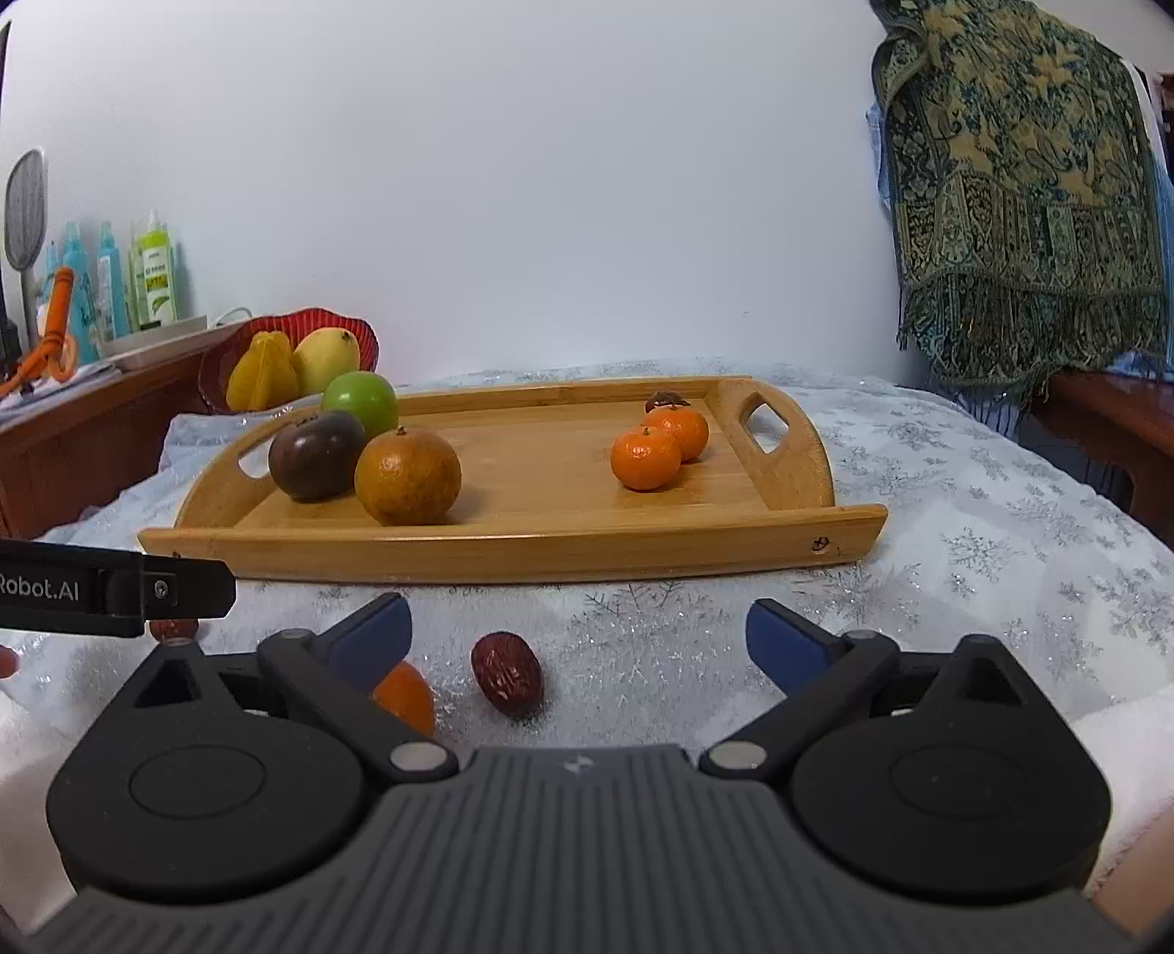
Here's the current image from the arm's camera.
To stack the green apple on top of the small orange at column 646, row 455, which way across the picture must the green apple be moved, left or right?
right
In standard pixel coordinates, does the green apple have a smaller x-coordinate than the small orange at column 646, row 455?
yes
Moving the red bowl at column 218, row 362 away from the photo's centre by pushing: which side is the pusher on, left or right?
right
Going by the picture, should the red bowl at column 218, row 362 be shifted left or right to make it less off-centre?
right
